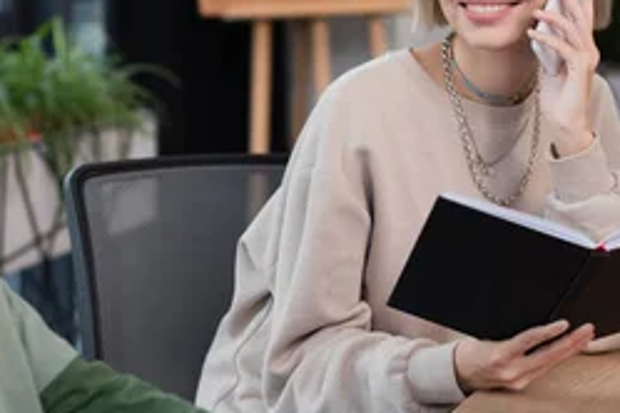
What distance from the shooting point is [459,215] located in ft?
6.09

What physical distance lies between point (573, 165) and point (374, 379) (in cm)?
40

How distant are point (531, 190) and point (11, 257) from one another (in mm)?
1995

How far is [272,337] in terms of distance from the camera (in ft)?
7.33

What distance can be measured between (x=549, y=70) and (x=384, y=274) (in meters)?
0.34

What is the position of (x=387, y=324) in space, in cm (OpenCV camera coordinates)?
(9, 14, 229)

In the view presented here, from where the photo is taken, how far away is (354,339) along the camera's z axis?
7.15 feet

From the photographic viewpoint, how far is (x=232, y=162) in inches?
99.3

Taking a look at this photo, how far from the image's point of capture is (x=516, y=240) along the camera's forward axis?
188 cm

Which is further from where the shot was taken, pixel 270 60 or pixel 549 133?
pixel 270 60

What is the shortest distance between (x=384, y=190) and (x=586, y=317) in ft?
1.14

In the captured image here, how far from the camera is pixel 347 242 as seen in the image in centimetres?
224

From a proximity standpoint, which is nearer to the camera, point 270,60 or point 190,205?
point 190,205

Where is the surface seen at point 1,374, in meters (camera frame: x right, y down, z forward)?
(-0.25, 0.14, 1.55)

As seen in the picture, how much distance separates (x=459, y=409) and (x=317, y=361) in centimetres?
25

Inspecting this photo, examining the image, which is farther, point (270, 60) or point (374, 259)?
point (270, 60)

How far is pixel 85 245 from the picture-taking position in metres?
2.36

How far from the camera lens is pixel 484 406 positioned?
1987mm

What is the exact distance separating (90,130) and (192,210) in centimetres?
199

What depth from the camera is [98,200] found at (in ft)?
7.84

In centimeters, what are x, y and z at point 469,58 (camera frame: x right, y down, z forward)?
(20, -18, 242)
